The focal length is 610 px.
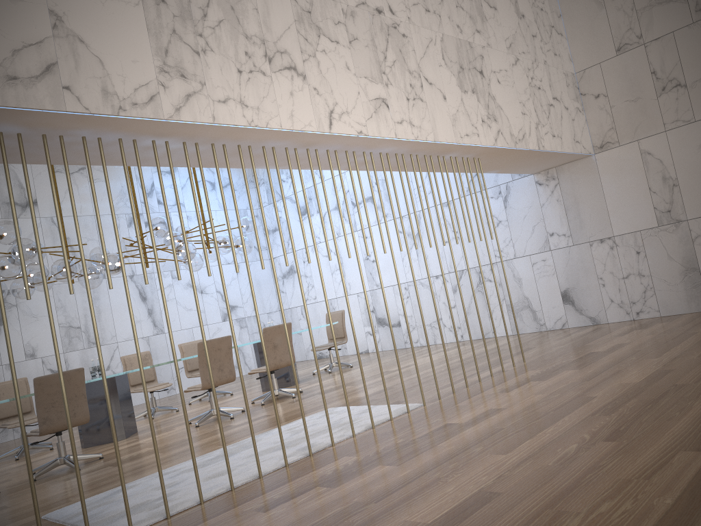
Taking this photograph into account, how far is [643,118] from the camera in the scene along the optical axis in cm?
848

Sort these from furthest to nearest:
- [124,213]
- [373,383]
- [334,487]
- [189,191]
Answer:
[189,191], [124,213], [373,383], [334,487]

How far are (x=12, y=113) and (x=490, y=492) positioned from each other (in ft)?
10.8

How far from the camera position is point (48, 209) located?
36.6 feet

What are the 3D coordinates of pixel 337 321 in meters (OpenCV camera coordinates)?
(-0.22, 0.95, 9.80)

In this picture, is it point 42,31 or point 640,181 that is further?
point 640,181

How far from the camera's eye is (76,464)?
345cm

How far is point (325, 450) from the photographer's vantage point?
472 cm

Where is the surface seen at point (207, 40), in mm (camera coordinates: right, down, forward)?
(-1022, -1596, 4347)

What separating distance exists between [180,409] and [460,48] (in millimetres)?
6669

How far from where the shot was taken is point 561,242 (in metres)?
9.48

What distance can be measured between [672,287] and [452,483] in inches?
256

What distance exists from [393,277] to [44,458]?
6.77m

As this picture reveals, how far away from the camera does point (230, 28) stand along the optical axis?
452cm

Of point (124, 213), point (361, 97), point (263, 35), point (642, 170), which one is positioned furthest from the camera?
point (124, 213)

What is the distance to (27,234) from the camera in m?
10.8

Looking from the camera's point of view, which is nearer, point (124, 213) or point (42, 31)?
point (42, 31)

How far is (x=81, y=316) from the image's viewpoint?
1122cm

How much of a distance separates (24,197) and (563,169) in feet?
30.5

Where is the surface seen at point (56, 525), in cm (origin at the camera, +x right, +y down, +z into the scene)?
(-201, 180, 415)

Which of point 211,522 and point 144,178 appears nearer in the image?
point 211,522

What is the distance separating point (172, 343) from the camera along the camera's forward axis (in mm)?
4002

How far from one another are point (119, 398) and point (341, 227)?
6336mm
